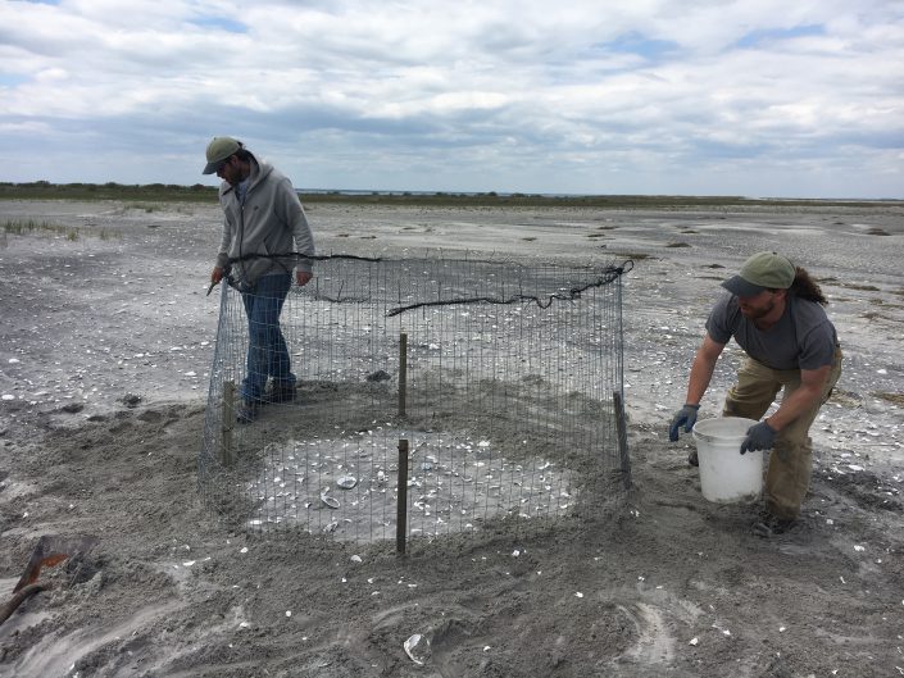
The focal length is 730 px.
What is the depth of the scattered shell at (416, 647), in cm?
350.6
